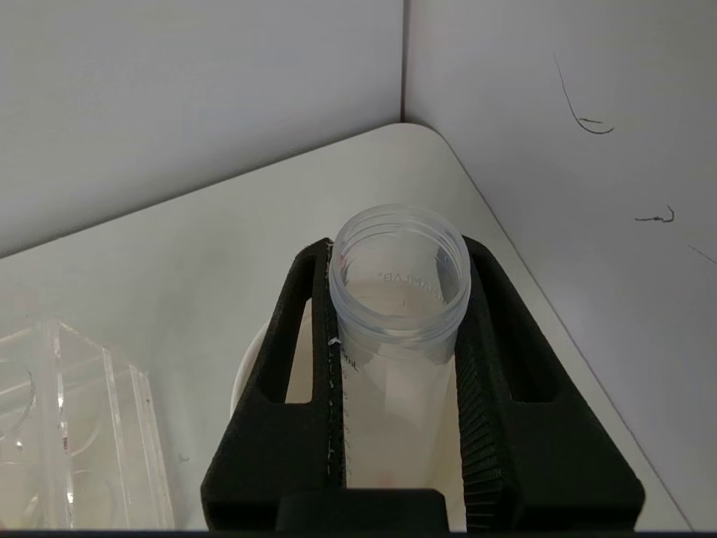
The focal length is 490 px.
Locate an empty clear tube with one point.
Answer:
(397,298)

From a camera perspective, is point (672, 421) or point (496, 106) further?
point (496, 106)

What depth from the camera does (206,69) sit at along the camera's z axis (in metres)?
0.241

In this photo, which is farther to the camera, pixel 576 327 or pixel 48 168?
pixel 48 168

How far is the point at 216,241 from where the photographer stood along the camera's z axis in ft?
0.883

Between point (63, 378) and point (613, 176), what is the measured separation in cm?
20.1

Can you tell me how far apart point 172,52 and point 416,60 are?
0.130 metres

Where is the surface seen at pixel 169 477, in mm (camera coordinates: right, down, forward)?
(-84, 92, 212)

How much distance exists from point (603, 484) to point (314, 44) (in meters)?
0.245

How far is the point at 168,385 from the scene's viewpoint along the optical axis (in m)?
0.233

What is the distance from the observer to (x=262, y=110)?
274 mm

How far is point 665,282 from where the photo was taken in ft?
0.509

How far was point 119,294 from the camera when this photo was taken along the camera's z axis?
25.8 centimetres

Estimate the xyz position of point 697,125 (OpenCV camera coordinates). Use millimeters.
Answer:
(86, -36, 123)

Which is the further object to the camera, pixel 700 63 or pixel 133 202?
pixel 133 202

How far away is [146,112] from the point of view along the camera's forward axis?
0.246 metres

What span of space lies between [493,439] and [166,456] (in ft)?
0.612

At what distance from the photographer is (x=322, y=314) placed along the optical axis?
0.103 meters
